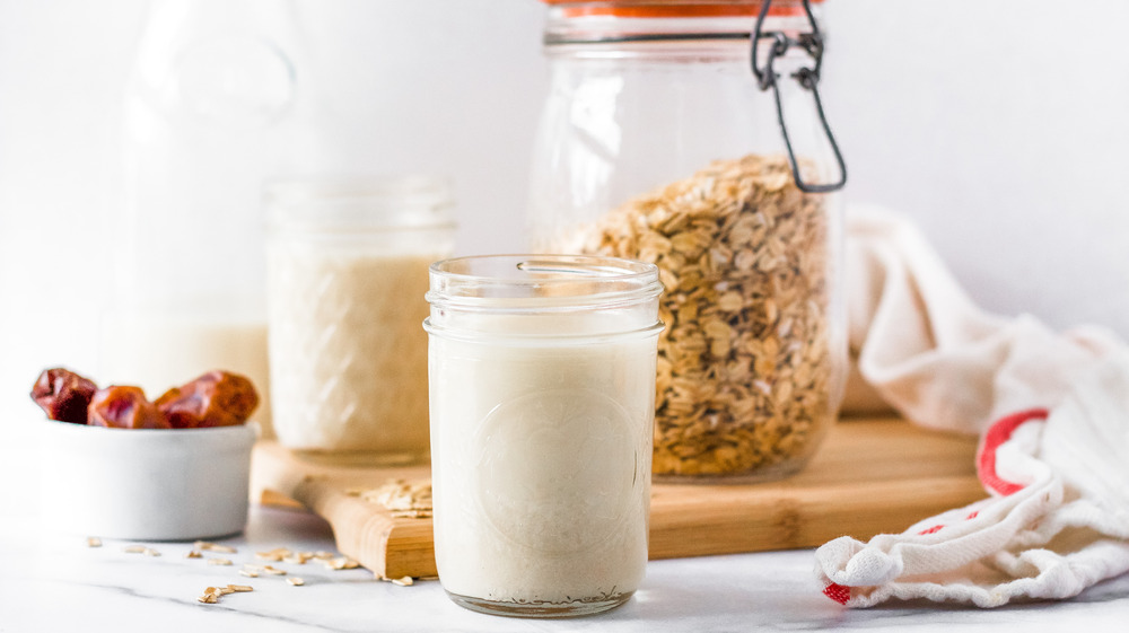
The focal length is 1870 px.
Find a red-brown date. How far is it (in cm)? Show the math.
Position in the image: (210, 402)
Endpoints: (159, 409), (257, 394)
Span in pixels = sqrt((257 - 159)^2 + (409 - 394)^2) = 99 px
Real span: about 3.4 cm
Depth = focal length * real span / span in pixels = 1870 * 3.4 / 99 = 64.2 cm
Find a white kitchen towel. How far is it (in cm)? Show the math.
Position in the image: (946, 335)
Endpoints: (847, 277), (1057, 401)
Span in pixels = sqrt((1057 - 847)^2 + (401 - 277)^2) = 244 px
Real span: about 9.9 cm
Depth = focal length * real span / span in pixels = 1870 * 9.9 / 244 = 75.9 cm
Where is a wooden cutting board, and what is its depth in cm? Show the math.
Position in the image: (681, 515)
Endpoints: (257, 498), (974, 486)
Span in pixels = sqrt((974 - 257)^2 + (498 - 486)^2) = 717 px
Real span: about 24.2 cm
Depth = focal length * real span / span in pixels = 1870 * 24.2 / 717 = 63.1 cm
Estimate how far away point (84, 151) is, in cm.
75.8
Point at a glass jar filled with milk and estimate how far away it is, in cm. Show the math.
Position in the image: (540, 431)
Endpoints: (540, 614), (543, 255)
Span in pixels = sqrt((543 - 540)^2 + (614 - 255)^2) = 359 px
Real span: about 10.4 cm
Depth = focal length * real span / span in pixels = 1870 * 10.4 / 359 = 54.2 cm
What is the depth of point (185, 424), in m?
0.628
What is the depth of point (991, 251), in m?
0.833
